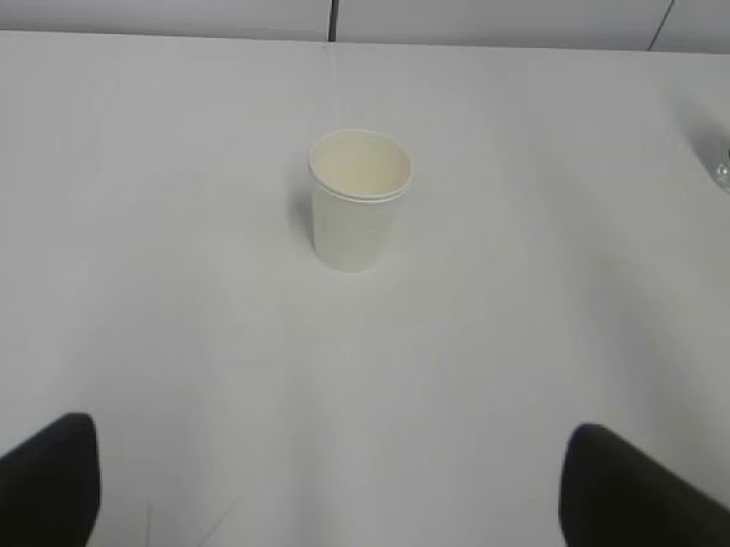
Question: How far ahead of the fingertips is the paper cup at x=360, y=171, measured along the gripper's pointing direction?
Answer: approx. 335 mm

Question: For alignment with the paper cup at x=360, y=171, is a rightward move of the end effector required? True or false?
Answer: true

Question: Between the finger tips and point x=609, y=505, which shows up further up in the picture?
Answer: the finger tips

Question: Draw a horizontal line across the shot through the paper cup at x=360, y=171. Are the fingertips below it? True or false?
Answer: true

